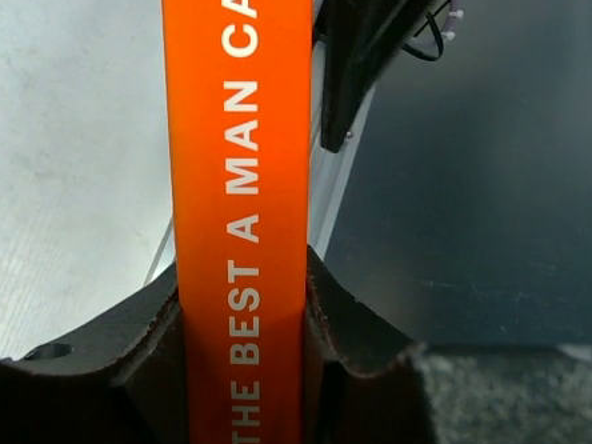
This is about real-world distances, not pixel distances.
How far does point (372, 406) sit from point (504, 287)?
1.667 feet

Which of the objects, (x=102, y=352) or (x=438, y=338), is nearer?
(x=102, y=352)

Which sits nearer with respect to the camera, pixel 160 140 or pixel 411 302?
pixel 160 140

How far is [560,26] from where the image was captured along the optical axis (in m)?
0.609

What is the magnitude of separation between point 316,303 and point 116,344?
0.037m

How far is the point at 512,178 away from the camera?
541mm

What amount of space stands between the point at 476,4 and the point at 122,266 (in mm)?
462

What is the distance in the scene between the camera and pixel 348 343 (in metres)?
0.079

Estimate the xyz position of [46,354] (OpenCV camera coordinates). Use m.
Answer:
(-0.035, 0.018, 0.072)

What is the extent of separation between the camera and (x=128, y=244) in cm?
39.9

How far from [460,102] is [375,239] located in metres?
0.180

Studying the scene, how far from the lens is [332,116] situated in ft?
0.665

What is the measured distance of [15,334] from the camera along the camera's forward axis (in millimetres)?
362

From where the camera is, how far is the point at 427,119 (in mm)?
517

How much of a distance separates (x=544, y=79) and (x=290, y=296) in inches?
22.98

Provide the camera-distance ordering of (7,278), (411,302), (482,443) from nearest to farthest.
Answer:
(482,443) → (7,278) → (411,302)

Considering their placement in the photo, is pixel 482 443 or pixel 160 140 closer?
pixel 482 443

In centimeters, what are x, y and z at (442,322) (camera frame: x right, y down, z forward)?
(13.1, 8.9, 48.2)

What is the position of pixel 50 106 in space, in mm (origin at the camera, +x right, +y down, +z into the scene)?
(-193, -91, 397)

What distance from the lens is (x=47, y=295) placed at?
37.4 cm

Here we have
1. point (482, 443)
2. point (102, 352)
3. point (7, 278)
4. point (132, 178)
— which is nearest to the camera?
point (482, 443)

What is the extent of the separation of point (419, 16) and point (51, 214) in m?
0.302

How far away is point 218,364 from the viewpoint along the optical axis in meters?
0.103
